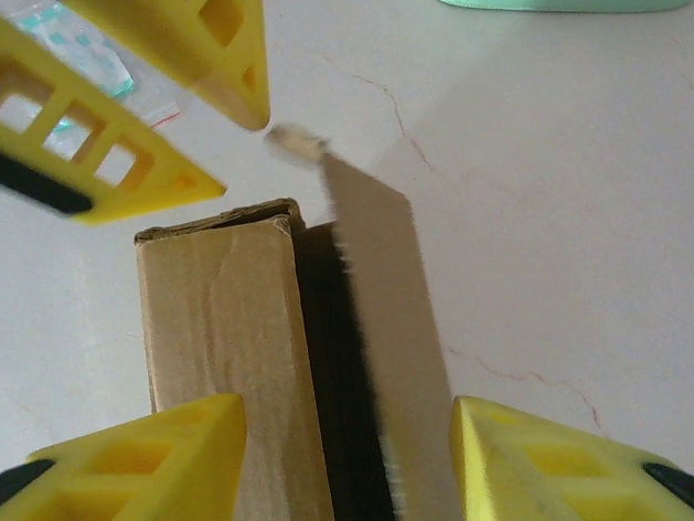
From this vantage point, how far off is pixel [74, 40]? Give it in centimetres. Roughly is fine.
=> 30
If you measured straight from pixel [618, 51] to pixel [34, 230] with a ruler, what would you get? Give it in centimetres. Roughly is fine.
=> 44
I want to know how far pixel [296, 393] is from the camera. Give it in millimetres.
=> 119
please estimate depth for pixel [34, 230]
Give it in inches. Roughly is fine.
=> 11
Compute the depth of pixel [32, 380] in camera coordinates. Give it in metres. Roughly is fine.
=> 0.26
